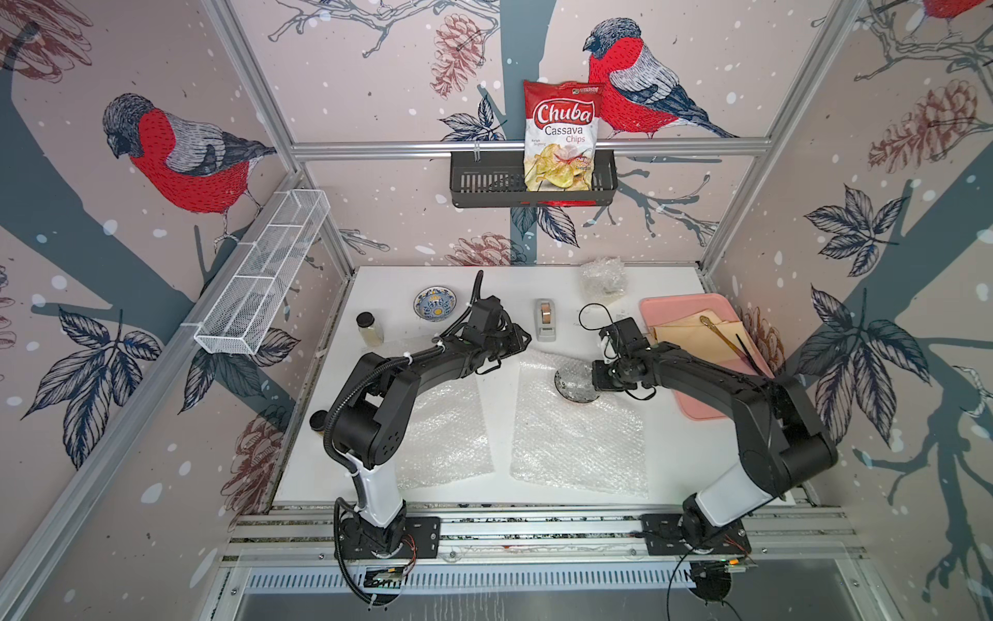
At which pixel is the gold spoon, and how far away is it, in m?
(703, 319), 1.084 m
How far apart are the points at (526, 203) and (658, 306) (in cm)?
51.7
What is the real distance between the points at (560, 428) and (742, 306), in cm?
66.1
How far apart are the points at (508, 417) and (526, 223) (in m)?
0.580
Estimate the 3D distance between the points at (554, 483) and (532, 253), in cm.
69.8
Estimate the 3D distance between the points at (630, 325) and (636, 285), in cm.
48.7
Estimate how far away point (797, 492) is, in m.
0.816
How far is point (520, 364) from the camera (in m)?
0.997
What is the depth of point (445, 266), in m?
1.266
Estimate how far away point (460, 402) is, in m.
0.924
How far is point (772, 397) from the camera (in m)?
0.508
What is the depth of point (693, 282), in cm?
121.5
